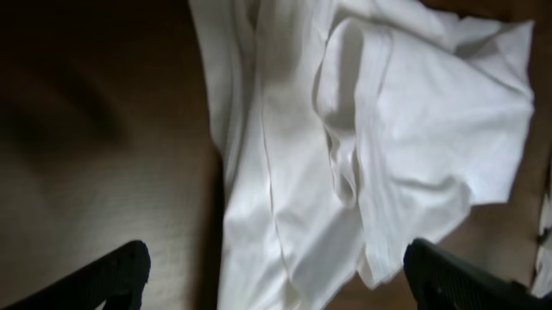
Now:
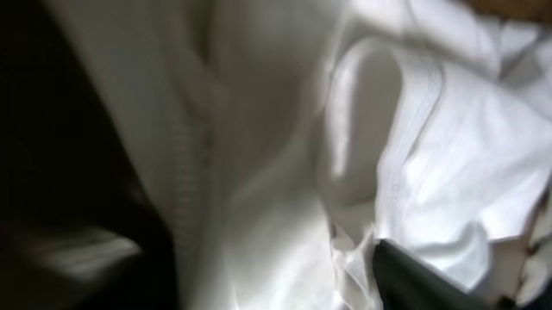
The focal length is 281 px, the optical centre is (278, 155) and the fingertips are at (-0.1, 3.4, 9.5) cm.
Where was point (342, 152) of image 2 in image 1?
[335, 93]
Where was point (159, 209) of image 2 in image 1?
[214, 115]
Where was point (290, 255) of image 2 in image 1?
[300, 151]
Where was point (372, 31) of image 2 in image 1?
[351, 14]
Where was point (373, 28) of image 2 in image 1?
[352, 12]
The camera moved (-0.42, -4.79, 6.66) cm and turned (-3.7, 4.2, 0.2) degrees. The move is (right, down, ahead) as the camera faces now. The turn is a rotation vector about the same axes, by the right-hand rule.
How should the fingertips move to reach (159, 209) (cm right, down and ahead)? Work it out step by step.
In image 1: (214, 115)
Lens distortion: small
Corrected for the turn = (214, 115) rotated by (3.7, -4.2, -0.2) degrees = (191, 96)
Shift in y = 96 − 209 = -113 px
Pixels from centre = 96 − 155 = -59 px
Depth = (focal length × move down − pixels from centre × move ahead) / shift = (281 × (-4.79) − (-59) × 6.66) / (-113) = (-1345.99 − (-392.94)) / (-113) = -953.05 / (-113) = 8.4 cm
Right of the camera = (x − centre x) × depth / focal length = (159 − 278) × 8.4 / 281 = -3.6 cm
Down from the camera = (y − centre y) × depth / focal length = (209 − 155) × 8.4 / 281 = 1.6 cm
From the fingertips = (right, down, depth) − fingertips = (-3.6, 1.6, 8.4) − (-0.1, 3.4, 9.5) = (-3.5, -1.8, -1.1) cm
Would closing now pinch that exact spot? no
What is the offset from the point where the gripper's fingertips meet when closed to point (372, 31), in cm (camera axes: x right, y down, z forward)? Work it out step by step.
In image 1: (351, 14)
Lens distortion: small
Corrected for the turn = (351, 14) rotated by (3.7, -4.2, -0.2) degrees = (331, -7)
Shift in x = 331 − 372 = -41 px
Pixels from centre = 331 − 278 = 53 px
Depth = (focal length × move right − pixels from centre × move ahead) / shift = (281 × (-0.42) − 53 × 6.66) / (-41) = (-118.02 − 352.98) / (-41) = -471 / (-41) = 11.5 cm
Right of the camera = (x − centre x) × depth / focal length = (372 − 278) × 11.5 / 281 = 3.8 cm
Down from the camera = (y − centre y) × depth / focal length = (31 − 155) × 11.5 / 281 = -5.1 cm
From the fingertips = (right, down, depth) − fingertips = (3.8, -5.1, 11.5) − (-0.1, 3.4, 9.5) = (3.9, -8.5, 2.0) cm
Would closing now pinch that exact spot? no
